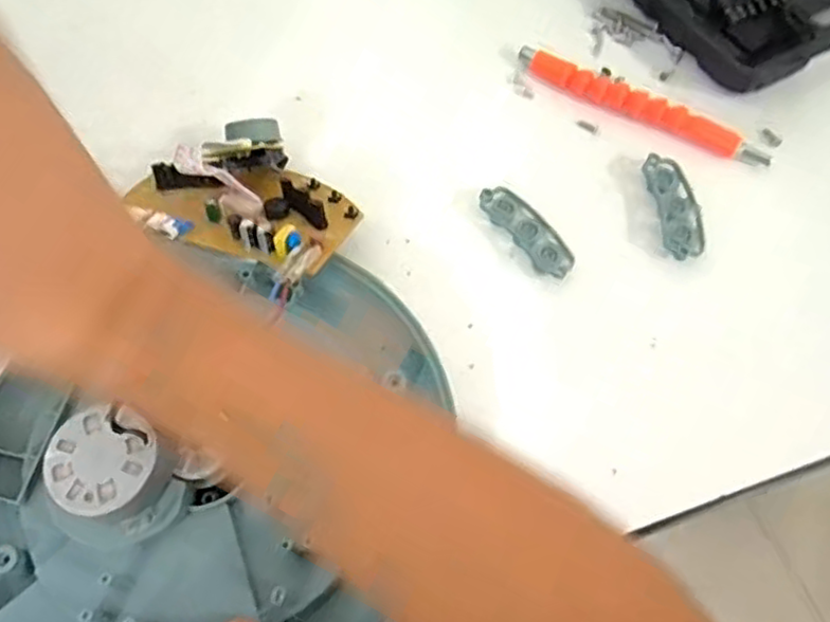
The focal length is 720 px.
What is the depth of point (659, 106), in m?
0.45
